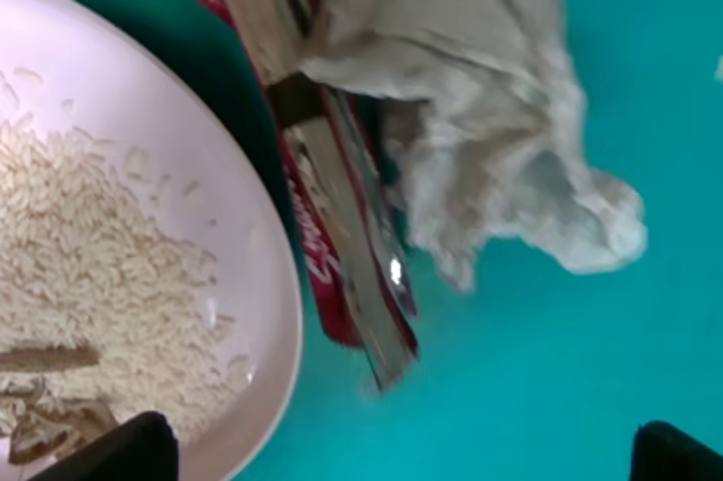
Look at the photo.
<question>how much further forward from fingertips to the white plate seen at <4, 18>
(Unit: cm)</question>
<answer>Approximately 8.0 cm.</answer>
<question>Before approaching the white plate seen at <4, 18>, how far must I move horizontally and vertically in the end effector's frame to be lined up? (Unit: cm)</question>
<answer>It's 9.8 cm to the left and 5.8 cm up in the gripper's frame.</answer>
